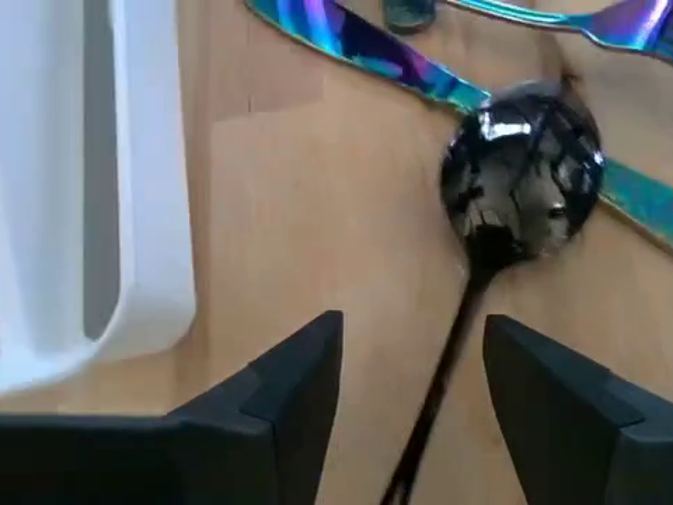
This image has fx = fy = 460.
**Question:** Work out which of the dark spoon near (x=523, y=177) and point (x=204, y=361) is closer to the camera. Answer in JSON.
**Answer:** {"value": "dark spoon near (x=523, y=177)"}

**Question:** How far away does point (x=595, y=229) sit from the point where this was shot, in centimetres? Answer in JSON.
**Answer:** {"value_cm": 13}

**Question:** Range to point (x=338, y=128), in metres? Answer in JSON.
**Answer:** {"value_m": 0.16}

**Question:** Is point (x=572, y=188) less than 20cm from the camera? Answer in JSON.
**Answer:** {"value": true}

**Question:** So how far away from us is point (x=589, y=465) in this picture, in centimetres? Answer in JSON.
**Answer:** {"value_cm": 6}

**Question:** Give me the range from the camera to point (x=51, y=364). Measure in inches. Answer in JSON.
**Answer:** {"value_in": 6}

